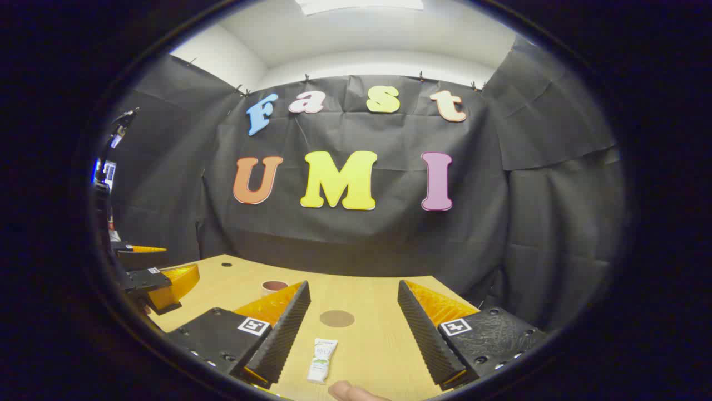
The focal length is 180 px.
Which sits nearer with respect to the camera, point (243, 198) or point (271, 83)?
point (243, 198)

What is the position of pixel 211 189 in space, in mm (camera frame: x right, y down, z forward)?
(-981, -120, 882)

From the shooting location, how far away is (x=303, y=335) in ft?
1.003

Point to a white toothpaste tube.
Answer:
[322, 352]

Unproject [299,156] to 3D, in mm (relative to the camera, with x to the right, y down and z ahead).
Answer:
(-313, -299, 887)

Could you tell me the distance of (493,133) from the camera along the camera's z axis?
0.720 metres

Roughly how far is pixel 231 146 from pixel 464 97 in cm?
160.3

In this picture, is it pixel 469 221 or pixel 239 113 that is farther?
pixel 239 113

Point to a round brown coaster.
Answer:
(337, 318)

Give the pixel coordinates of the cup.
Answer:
[273, 288]

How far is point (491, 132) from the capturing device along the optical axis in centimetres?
72.3

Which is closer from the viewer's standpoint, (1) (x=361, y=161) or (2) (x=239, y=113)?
(1) (x=361, y=161)

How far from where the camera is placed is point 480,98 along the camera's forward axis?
76.6 cm

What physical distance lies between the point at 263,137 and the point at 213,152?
1.528 ft

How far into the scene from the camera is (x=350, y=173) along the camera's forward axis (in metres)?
0.836

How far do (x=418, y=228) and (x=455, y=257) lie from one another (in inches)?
10.16

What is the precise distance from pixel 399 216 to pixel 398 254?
20.5 centimetres

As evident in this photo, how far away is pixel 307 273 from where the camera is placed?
0.767m

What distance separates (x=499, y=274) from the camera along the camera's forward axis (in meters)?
0.637

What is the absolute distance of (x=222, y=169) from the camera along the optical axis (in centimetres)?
90.5
